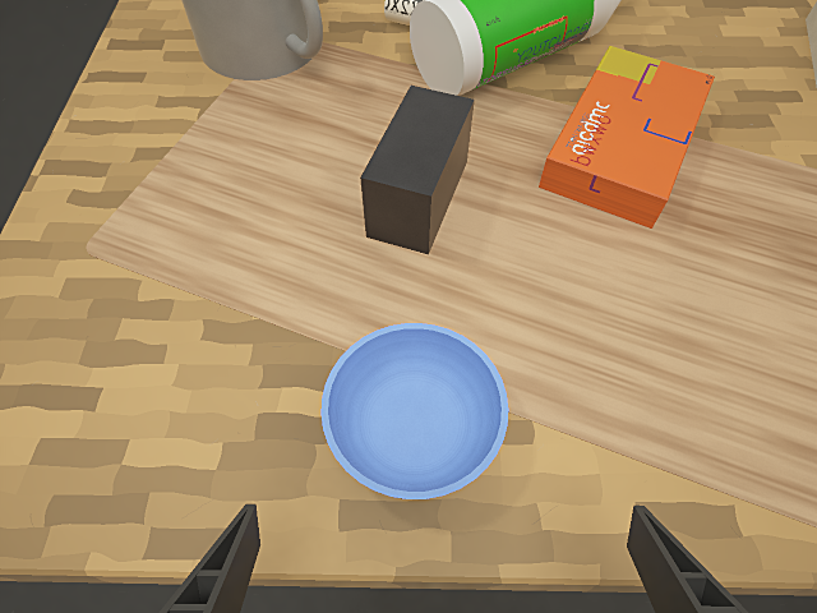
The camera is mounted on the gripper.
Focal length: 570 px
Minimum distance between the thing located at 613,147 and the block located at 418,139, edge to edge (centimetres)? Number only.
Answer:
4.8
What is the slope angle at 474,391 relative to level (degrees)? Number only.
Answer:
50
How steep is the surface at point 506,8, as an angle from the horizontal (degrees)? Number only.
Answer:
35
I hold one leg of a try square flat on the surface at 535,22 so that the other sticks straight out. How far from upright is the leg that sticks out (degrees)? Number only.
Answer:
62
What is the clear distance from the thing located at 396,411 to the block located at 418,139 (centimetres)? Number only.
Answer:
6.1
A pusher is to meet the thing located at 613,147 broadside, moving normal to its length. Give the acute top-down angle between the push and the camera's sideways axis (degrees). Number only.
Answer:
28
